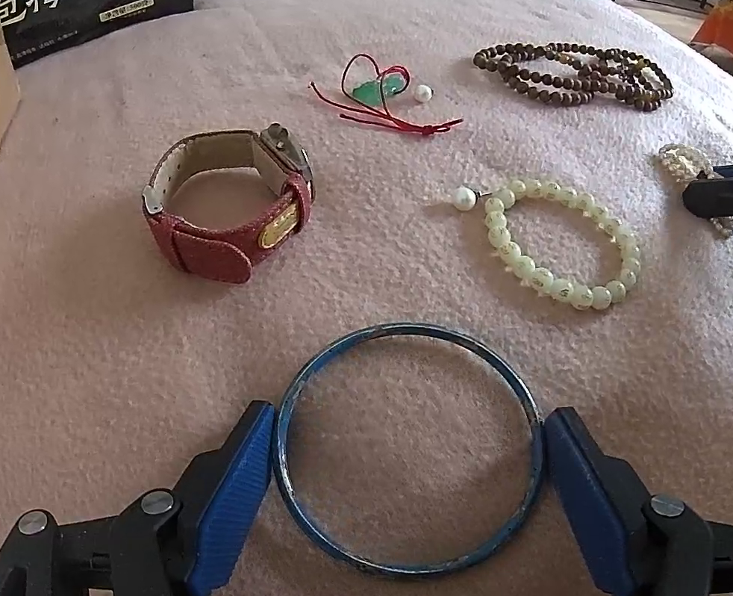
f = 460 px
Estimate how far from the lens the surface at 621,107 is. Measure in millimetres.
225 millimetres or so.
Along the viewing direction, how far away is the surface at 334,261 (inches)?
The camera is 5.9 inches from the surface at 334,261.
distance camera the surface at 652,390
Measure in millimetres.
About 123 millimetres from the camera.
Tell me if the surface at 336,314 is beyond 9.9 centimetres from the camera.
Yes.
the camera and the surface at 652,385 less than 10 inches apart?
Yes.
